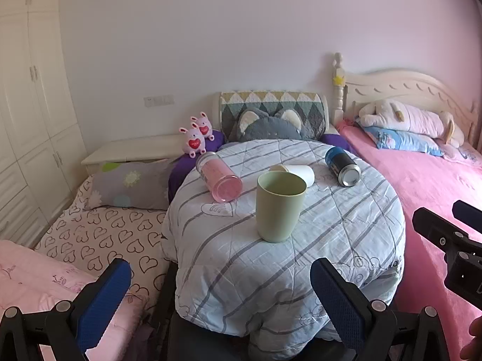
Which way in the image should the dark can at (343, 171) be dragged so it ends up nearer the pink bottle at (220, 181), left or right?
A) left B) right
A) left
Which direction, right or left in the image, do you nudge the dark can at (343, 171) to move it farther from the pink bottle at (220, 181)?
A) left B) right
B) right
